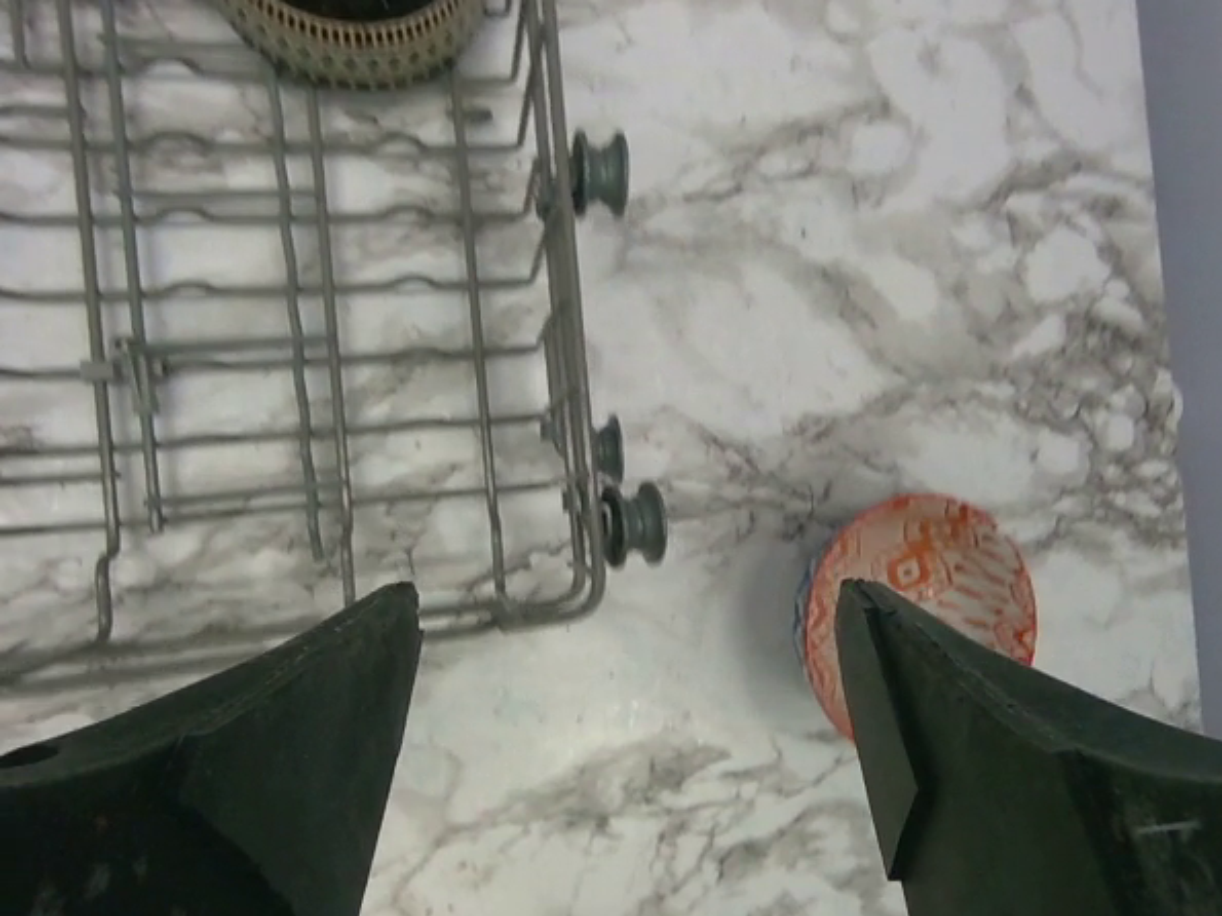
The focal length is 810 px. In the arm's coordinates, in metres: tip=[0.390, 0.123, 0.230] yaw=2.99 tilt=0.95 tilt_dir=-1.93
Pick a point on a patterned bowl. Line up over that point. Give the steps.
Patterned bowl: pixel (937, 549)
Spot straight below the gripper: (520, 572)
Gap right in the image ≈ 0.197 m
Gap up in the image ≈ 0.006 m
Image right, in the arm's axes = (cos(yaw), sin(yaw)) = (cos(2.99), sin(2.99)) = (-0.989, 0.151)
Image up, in the arm's axes = (-sin(yaw), cos(yaw)) = (-0.151, -0.989)
Move = gap right × image right + gap up × image up = 0.197 × (-0.989, 0.151) + 0.006 × (-0.151, -0.989) = (-0.196, 0.024) m
Goal = tip + move = (0.390, 0.123) + (-0.196, 0.024) = (0.194, 0.147) m
Distance to move = √((-0.196)² + 0.024²) = 0.197 m
Lined up before the move (within 0.02 m)? 0.197 ≥ 0.02, so no
